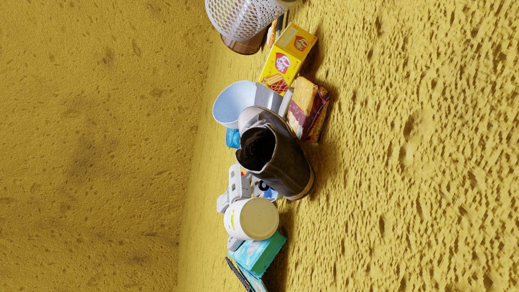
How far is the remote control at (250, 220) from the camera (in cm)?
84.6
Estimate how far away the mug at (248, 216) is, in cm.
73.5
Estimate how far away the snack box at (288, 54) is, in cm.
71.4
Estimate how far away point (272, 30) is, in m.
1.00
